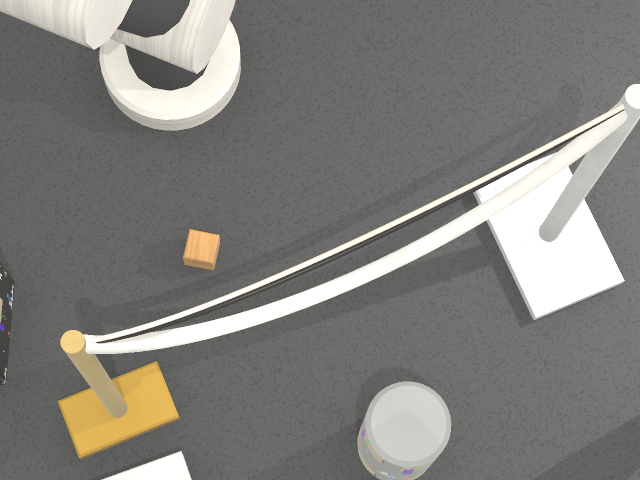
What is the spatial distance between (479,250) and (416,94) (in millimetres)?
155

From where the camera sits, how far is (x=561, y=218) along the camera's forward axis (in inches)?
46.28

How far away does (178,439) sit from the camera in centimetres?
120.2

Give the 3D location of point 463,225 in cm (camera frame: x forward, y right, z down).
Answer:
(107.0, 10.8, -1.1)

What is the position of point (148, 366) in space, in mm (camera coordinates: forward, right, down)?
(1203, -145, 107)

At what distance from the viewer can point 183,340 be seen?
3.392ft

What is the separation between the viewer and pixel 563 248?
4.073 feet

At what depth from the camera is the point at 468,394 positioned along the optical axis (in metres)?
1.22

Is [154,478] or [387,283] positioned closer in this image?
[154,478]

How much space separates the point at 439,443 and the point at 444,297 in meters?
0.19

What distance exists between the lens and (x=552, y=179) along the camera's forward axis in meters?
1.26

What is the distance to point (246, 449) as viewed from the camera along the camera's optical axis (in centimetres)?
120.1

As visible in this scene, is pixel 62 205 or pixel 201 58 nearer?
pixel 201 58

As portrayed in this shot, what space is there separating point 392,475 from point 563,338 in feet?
0.68

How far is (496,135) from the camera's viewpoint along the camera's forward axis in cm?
128.4

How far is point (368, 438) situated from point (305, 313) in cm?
17.8

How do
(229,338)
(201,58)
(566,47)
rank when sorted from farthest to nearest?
(566,47) → (229,338) → (201,58)
